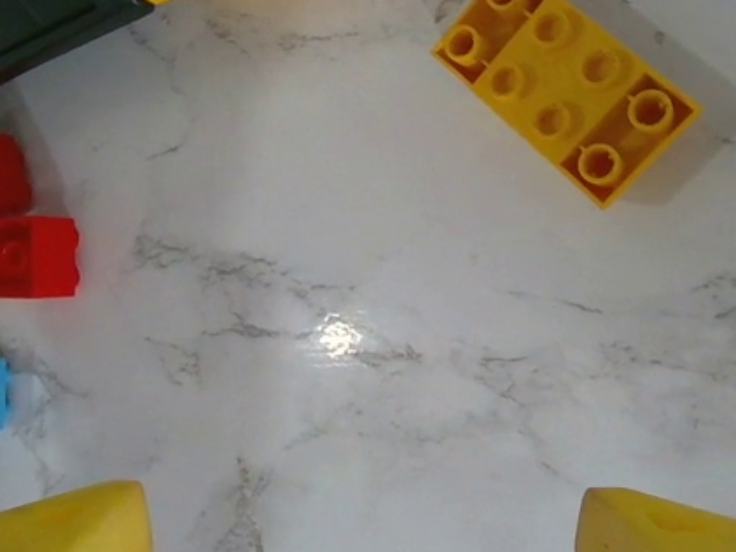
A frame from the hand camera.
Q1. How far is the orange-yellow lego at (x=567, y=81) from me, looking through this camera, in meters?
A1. 0.167 meters or so.

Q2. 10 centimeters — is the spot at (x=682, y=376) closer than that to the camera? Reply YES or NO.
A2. NO

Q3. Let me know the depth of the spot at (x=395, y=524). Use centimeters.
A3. Looks like 21.3 centimeters.

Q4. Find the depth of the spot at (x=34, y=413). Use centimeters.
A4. Looks like 29.5 centimeters.

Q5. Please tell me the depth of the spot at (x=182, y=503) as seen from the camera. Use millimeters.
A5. 255 millimeters.

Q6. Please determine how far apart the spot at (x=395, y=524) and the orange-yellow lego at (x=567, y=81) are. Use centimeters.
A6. I get 13.8 centimeters.

